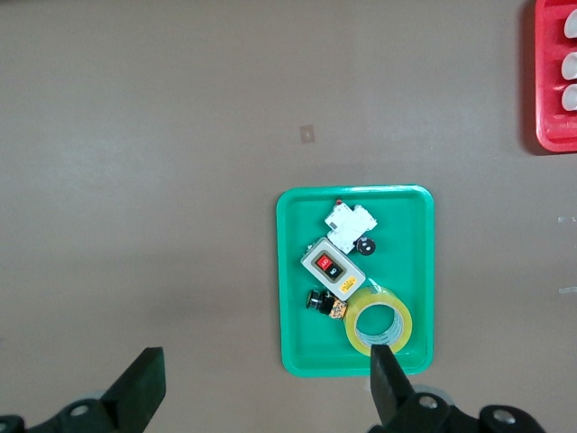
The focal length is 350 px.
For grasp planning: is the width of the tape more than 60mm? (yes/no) yes
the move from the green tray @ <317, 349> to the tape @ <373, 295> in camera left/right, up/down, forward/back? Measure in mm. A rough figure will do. 87mm to the right; 111mm up; 59mm back
